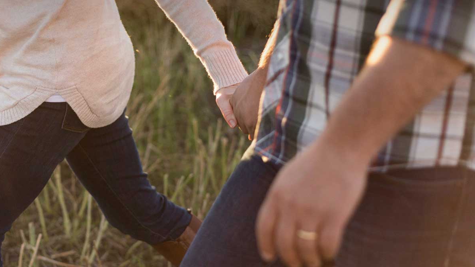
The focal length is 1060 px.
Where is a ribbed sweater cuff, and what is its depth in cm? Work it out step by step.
Pixel: (223, 67)
Opposite edges: (208, 49), (237, 83)
Size in the image = sqrt((237 - 208)^2 + (83 - 49)^2) = 45 px
Physical size: about 9.7 cm
Depth = focal length * physical size / size in the image = 1060 * 9.7 / 45 = 228.5 cm
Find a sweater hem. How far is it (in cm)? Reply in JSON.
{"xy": [41, 98], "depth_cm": 229.7}
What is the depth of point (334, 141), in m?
1.584
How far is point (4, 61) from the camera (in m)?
2.333
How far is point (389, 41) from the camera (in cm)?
158.8
